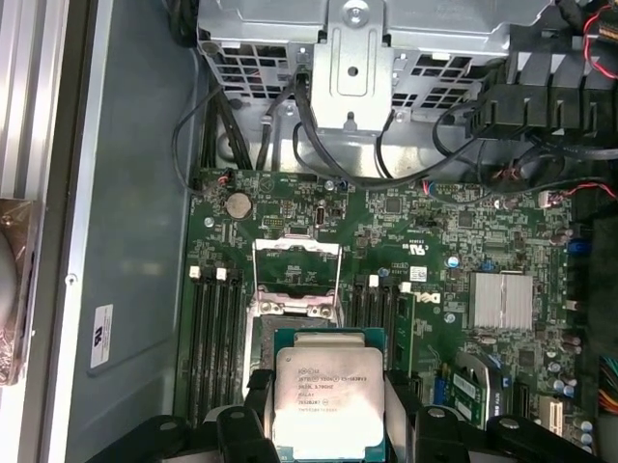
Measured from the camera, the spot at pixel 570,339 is 0.289 meters away.
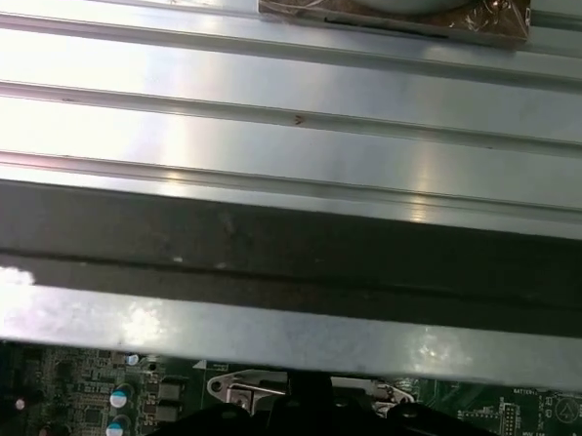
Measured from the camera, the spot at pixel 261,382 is 0.186 meters away.
